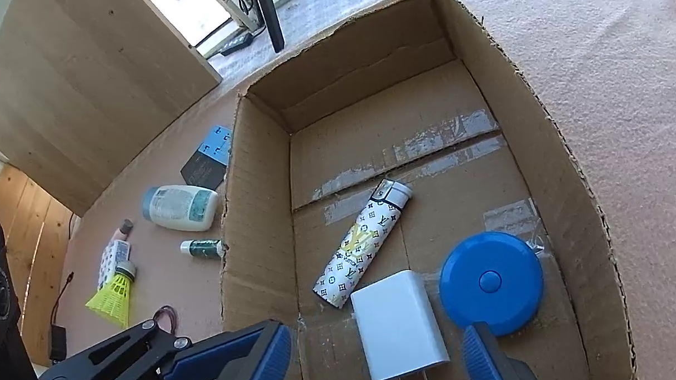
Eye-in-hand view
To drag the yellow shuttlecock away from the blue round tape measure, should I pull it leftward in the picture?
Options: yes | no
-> yes
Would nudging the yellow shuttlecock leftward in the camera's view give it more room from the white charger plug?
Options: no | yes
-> yes
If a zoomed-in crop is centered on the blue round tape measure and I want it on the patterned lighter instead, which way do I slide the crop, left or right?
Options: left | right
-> left
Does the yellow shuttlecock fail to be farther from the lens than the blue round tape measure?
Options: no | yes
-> no
